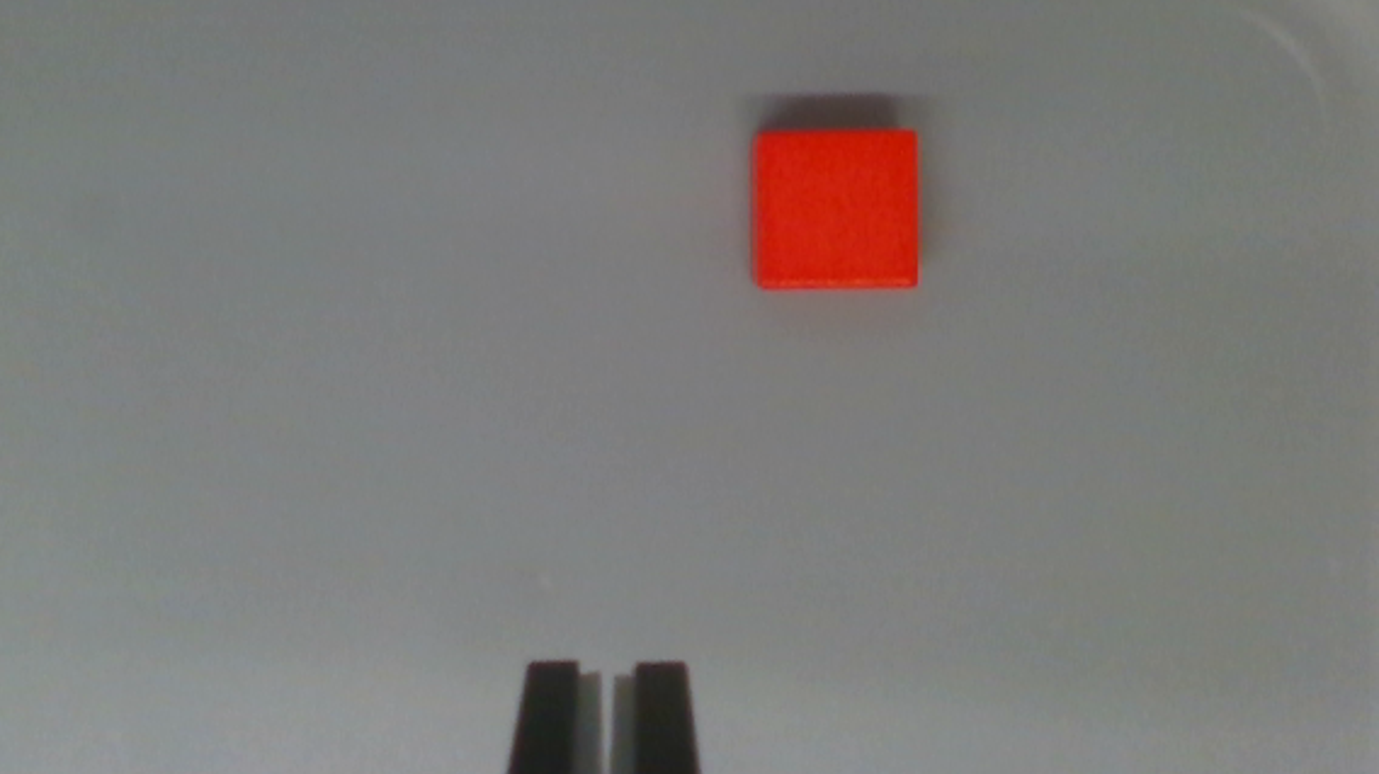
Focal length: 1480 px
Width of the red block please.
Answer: The width of the red block is 46 millimetres.
